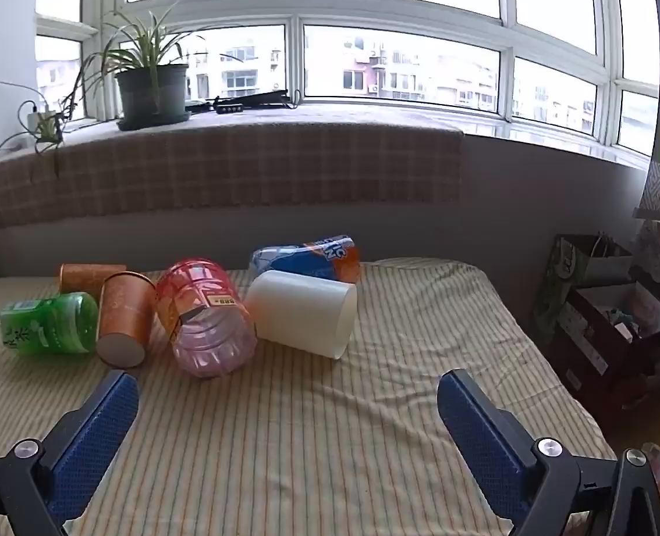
Measured from the camera, the spot at (x=151, y=438) is 24.1 cm away.
The range from the camera to the spot at (x=142, y=321) is 31.1 cm.
The spot at (x=97, y=201) and the spot at (x=452, y=40) are 136.7 cm apart.
A string stretched from the spot at (x=49, y=421) to the spot at (x=126, y=190) would measure 40.0 cm.
The photo places the spot at (x=452, y=40) at a depth of 116.5 cm.
The depth of the spot at (x=126, y=190) is 51.0 cm.
